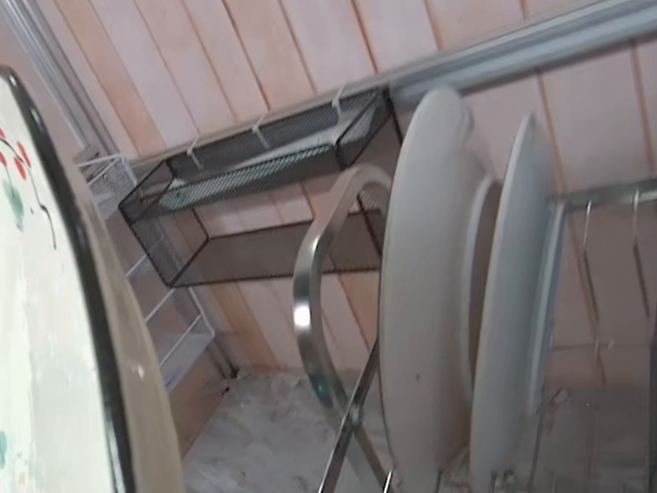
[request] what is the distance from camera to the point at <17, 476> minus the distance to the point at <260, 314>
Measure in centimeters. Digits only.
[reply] -76.3
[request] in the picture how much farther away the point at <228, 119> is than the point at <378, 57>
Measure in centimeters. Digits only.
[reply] 11.8
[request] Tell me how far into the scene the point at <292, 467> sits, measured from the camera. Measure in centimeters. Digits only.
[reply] 78.0
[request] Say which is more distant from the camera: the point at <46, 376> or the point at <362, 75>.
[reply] point at <362, 75>
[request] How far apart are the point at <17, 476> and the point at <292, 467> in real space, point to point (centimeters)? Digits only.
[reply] 65.0
